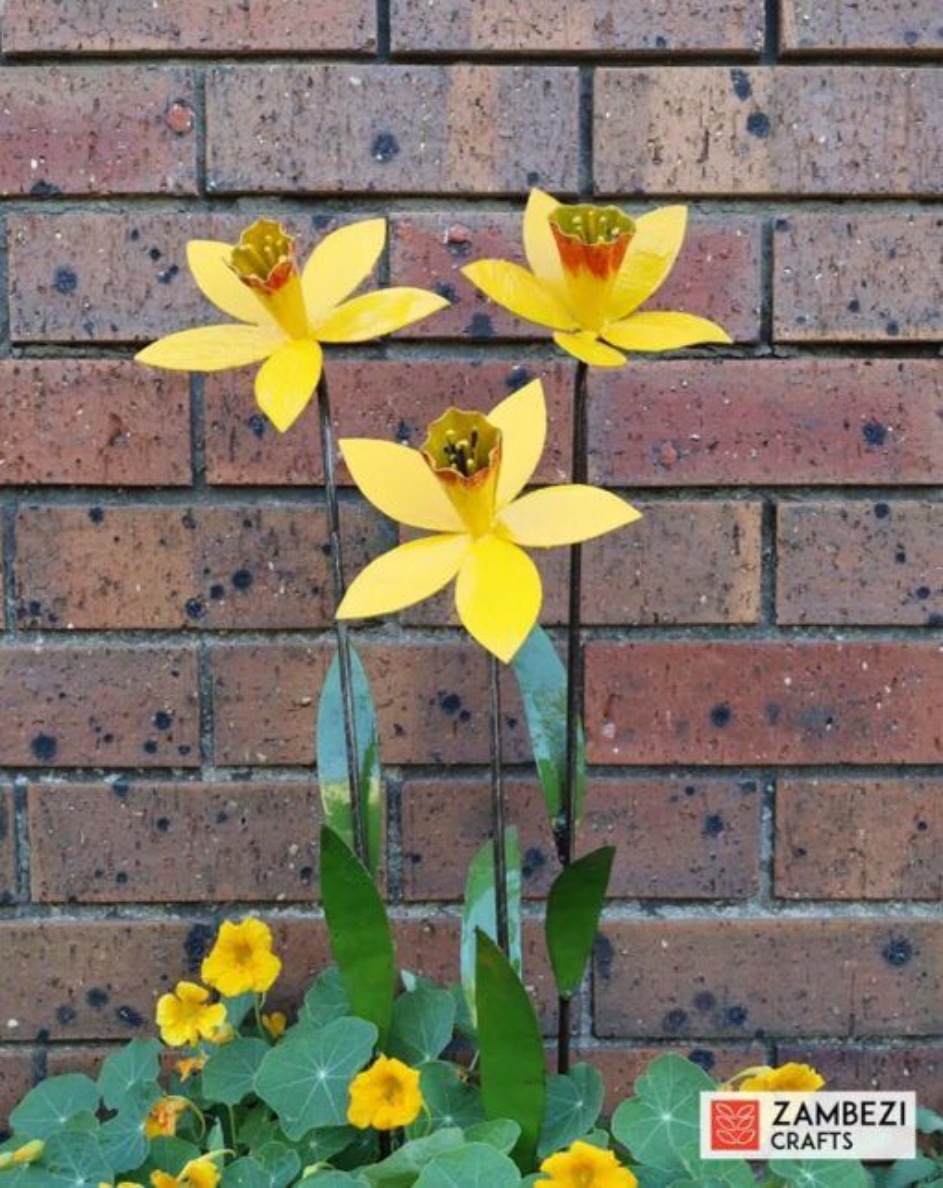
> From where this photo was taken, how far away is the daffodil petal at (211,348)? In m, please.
Approx. 0.974 m.
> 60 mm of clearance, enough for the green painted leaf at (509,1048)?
Yes.
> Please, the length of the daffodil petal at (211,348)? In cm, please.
Approx. 7.8 cm.
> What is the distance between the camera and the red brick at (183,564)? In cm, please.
Approx. 119.5 cm.
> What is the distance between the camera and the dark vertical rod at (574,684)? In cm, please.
Approx. 101.4 cm.
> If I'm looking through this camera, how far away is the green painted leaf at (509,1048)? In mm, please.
Approx. 1016 mm.
